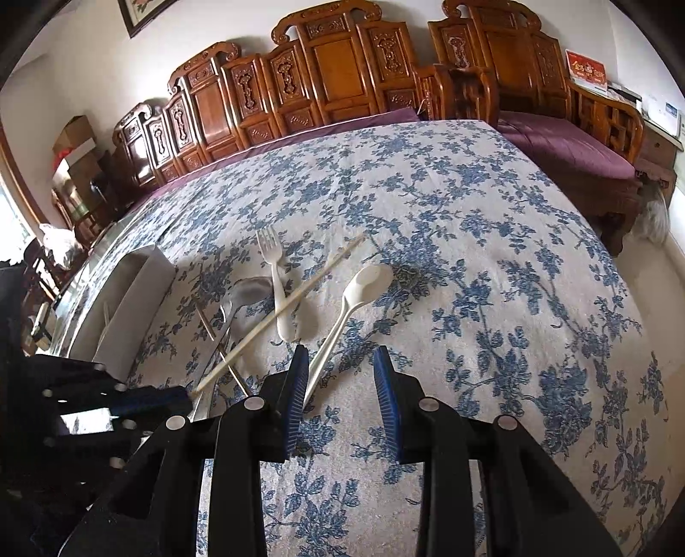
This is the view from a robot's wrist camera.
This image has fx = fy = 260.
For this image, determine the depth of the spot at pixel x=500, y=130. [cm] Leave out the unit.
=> 57.1
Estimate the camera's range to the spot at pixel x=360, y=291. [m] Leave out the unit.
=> 0.206
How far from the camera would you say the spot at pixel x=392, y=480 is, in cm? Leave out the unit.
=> 12.5
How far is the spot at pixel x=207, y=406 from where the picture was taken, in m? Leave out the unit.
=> 0.185
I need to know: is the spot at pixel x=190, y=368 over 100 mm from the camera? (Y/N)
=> Y
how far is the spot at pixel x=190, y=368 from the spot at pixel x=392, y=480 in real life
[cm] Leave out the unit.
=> 20.2
